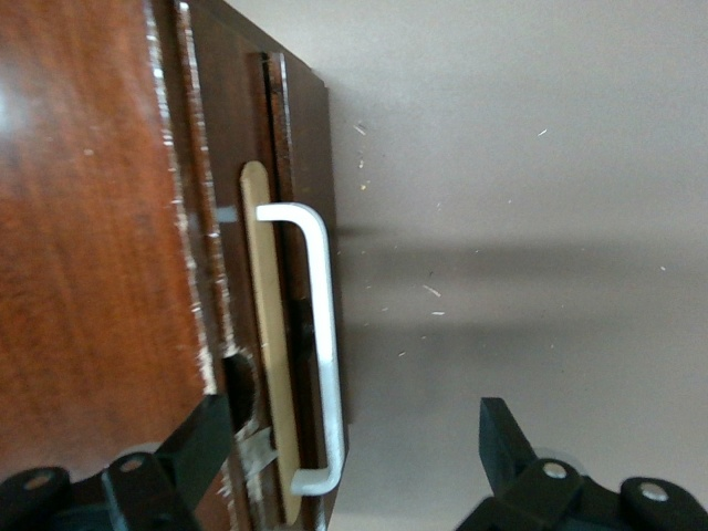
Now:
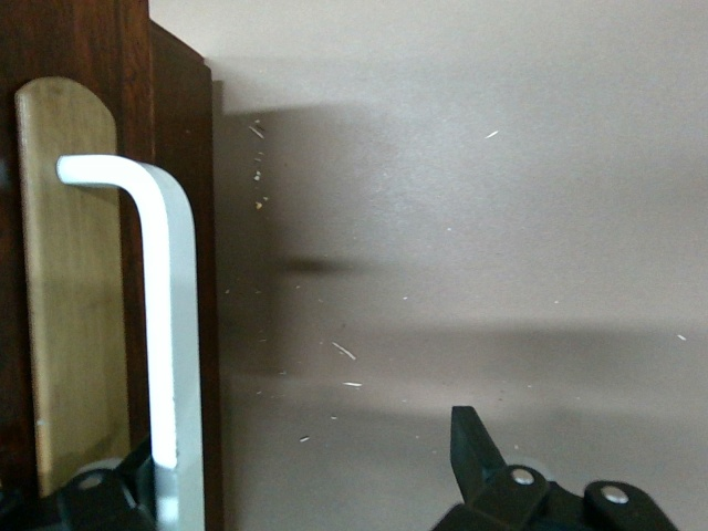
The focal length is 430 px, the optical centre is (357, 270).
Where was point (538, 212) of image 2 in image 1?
[571, 188]
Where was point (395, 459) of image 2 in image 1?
[468, 361]
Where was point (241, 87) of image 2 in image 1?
[346, 96]
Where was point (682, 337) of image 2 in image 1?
[663, 268]
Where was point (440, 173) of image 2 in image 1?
[503, 161]
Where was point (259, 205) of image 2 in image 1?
[363, 187]
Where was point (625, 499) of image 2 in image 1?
on the gripper
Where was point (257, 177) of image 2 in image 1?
[361, 165]
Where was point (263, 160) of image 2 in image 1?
[365, 152]
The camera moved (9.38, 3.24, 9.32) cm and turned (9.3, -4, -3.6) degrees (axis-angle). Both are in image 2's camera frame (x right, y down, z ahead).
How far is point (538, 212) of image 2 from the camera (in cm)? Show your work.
In image 1: (571, 188)
Lens distortion: small
Without the rotation = (571, 188) rotated by (-9.3, 4, 3.6) degrees = (609, 272)
Parallax in x = 609 - 538 = 71 px
Pixels from centre = 609 - 357 = 252 px
Depth = (focal length · move right - pixels from centre · move ahead) / parallax = (430 · 9.38 - 252 · 9.32) / 71 = (4033.4 - 2348.64) / 71 = 1684.76 / 71 = 23.7 cm
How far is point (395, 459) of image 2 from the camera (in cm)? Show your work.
In image 1: (468, 361)
Lens distortion: small
Without the rotation = (468, 361) rotated by (-9.3, 4, 3.6) degrees = (499, 448)
Parallax in x = 499 - 395 = 104 px
Pixels from centre = 499 - 357 = 142 px
Depth = (focal length · move right - pixels from centre · move ahead) / parallax = (430 · 9.38 - 142 · 9.32) / 104 = (4033.4 - 1323.44) / 104 = 2709.96 / 104 = 26.1 cm
